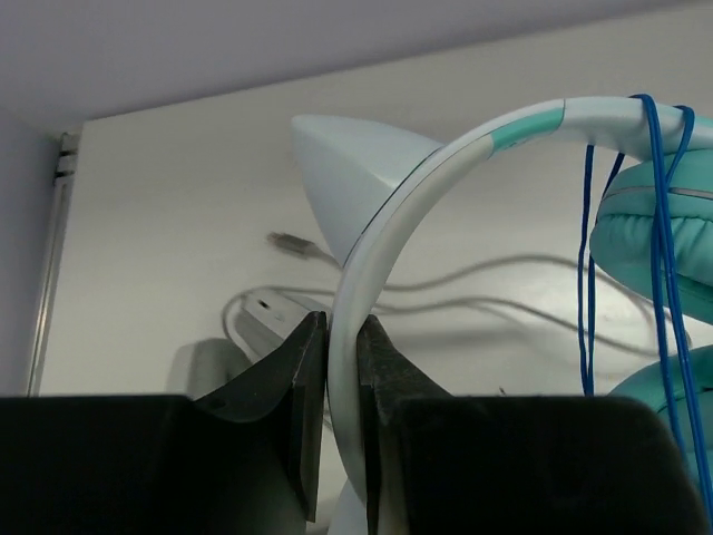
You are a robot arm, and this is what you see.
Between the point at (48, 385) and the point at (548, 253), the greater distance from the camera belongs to the point at (48, 385).
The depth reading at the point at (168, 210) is four hundred seventy-three millimetres.
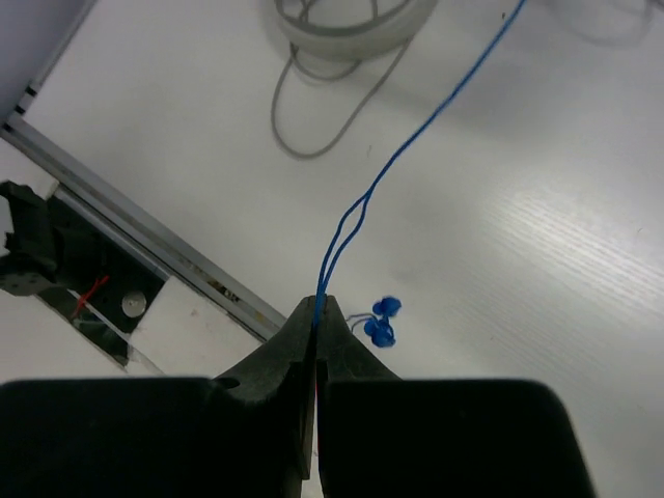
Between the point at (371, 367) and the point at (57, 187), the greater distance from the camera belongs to the point at (57, 187).
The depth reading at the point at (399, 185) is four hundred two millimetres.
